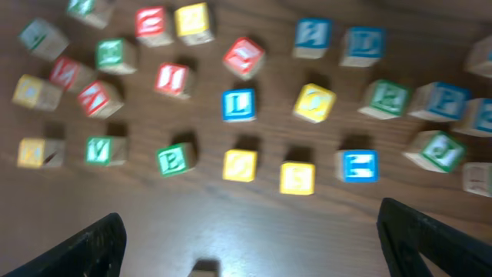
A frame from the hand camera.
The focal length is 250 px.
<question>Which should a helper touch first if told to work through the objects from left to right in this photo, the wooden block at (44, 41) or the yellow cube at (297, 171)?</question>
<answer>the wooden block</answer>
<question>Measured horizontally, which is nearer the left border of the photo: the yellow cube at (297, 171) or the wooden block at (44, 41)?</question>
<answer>the wooden block</answer>
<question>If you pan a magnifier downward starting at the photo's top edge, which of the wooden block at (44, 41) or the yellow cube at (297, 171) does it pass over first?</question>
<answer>the wooden block</answer>
